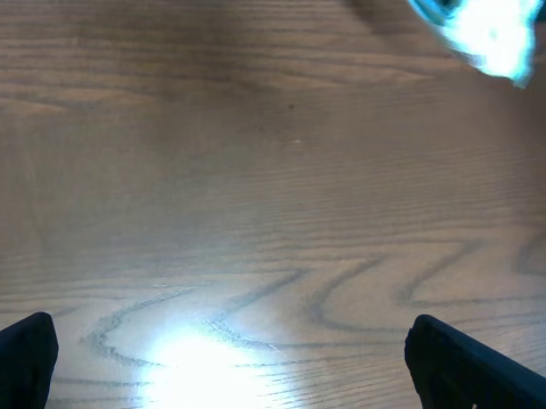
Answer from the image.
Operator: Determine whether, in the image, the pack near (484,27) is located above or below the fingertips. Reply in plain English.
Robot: In the image, the pack near (484,27) is above the fingertips.
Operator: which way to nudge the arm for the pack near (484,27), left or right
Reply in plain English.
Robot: Relative to the end effector, the pack near (484,27) falls on the right.
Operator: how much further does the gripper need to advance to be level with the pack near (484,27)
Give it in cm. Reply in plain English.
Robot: The remaining forward travel before the fingers are even with the pack near (484,27) is 16 cm.
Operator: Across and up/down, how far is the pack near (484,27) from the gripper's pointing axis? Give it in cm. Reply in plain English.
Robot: The alignment correction needed for the pack near (484,27) in the gripper's frame is 14 cm to the right and 7 cm up.
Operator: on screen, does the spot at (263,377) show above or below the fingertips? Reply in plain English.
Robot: In the shot, the spot at (263,377) is below the fingertips.
